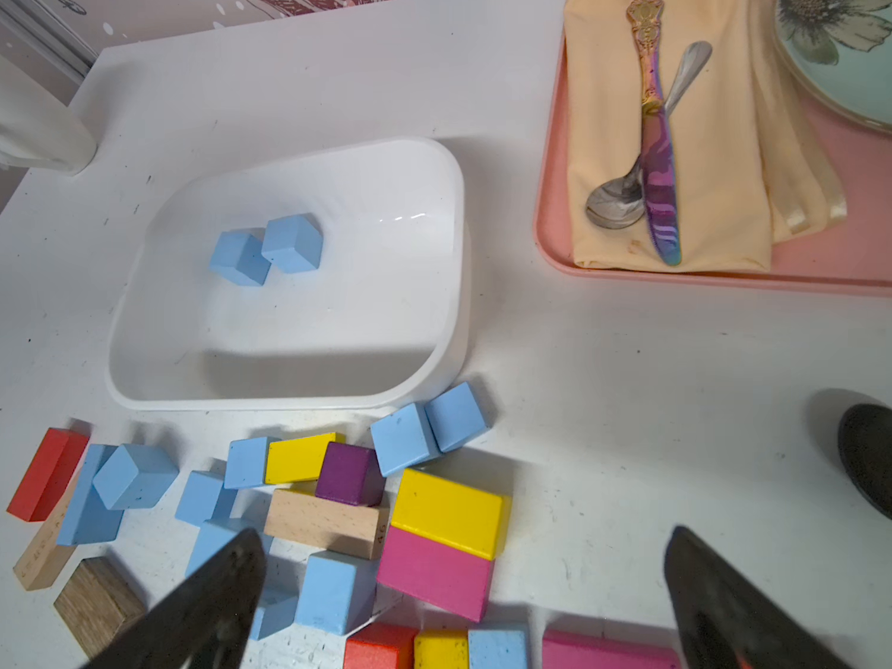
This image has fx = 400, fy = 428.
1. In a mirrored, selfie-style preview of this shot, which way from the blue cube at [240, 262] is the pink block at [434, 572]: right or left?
left
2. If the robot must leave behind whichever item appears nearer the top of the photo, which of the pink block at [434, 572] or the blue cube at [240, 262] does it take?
the pink block
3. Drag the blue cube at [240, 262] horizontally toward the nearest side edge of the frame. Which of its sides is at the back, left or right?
right
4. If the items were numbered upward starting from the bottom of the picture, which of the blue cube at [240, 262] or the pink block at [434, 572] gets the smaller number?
the pink block
